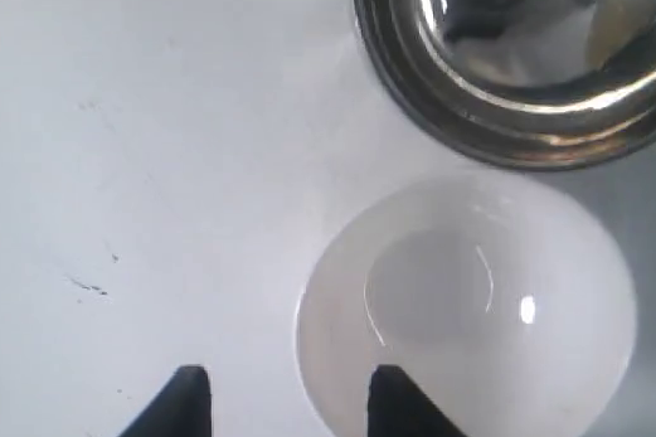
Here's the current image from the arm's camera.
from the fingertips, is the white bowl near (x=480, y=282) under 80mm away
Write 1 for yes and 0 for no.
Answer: 0
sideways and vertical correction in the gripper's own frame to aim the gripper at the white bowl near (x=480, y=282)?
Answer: right: 85mm, down: 38mm
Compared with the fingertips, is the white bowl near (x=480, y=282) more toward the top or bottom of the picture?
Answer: top
